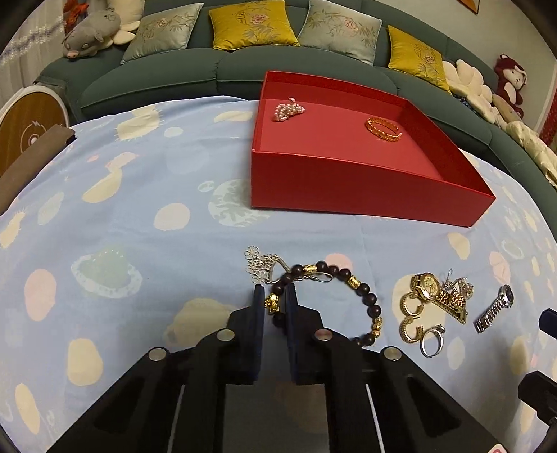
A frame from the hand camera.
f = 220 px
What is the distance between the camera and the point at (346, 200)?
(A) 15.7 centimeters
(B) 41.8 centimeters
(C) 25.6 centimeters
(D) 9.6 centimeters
(A)
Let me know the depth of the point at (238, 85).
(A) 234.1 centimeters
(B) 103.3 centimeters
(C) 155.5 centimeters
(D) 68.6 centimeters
(D)
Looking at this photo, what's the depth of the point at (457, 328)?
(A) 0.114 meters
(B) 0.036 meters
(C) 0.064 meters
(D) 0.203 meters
(A)
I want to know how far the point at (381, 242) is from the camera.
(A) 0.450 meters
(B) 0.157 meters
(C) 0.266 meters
(B)
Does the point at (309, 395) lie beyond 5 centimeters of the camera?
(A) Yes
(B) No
(A)
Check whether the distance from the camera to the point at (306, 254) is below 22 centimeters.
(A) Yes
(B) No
(A)
